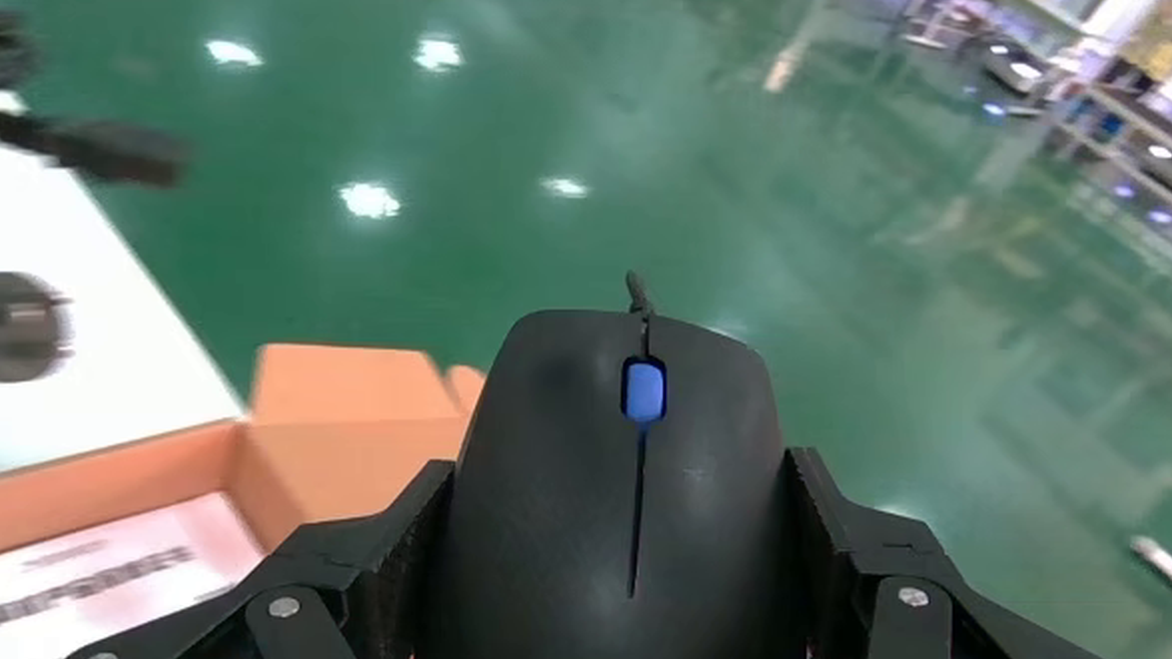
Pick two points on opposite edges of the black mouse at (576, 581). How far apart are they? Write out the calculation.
True size ≈ 5.7 cm
Endpoints: (429, 587), (796, 574)
Apparent size = √((796 − 429)² + (587 − 574)²) = 367 px
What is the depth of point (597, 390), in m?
0.138
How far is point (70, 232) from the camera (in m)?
0.584
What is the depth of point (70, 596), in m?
0.396
